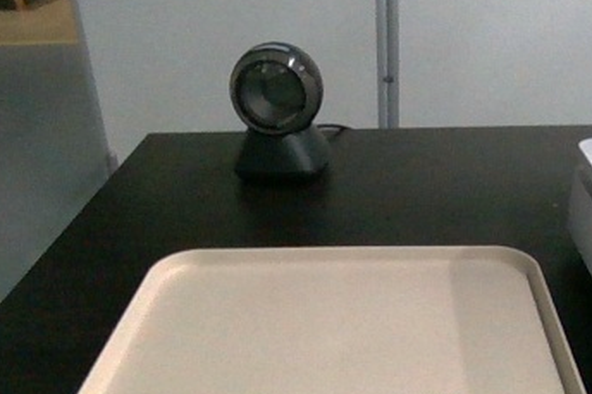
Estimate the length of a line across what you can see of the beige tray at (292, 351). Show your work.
Physical size ≈ 30.9 cm
Endpoints: (102, 352), (568, 350)
Size in pixels = √((568 - 102)² + (352 - 350)²) = 466 px
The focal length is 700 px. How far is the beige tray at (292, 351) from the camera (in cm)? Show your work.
Distance from the camera = focal length · physical size / size in pixels = 700 · 30.9 / 466 = 46.4 cm
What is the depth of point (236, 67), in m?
0.69
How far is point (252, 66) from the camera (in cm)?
68.2
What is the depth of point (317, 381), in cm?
44.8
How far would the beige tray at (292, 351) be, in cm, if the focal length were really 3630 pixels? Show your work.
Distance from the camera = focal length · physical size / size in pixels = 3630 · 30.9 / 466 = 240.7 cm
